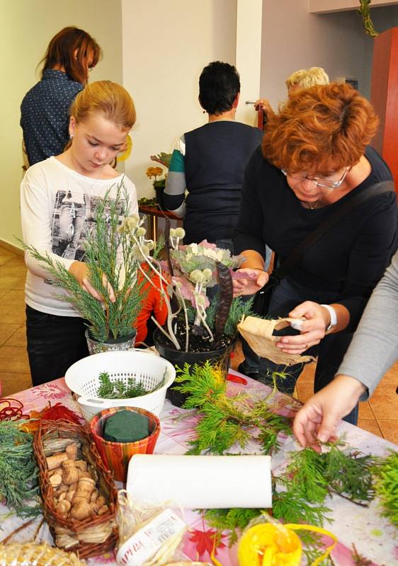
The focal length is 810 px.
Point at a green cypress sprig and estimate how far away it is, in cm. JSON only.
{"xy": [226, 413], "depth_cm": 164.0}
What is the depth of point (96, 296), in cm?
184.7
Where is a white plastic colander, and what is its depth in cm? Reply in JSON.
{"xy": [122, 371], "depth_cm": 174.9}
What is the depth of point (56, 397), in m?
1.82
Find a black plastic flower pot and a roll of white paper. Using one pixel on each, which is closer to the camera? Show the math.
Black plastic flower pot: at (190, 360), depth ≈ 173.8 cm
Roll of white paper: at (201, 481), depth ≈ 142.0 cm
Compare the depths: 142.0 < 173.8
Closer: roll of white paper
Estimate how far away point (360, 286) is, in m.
2.07
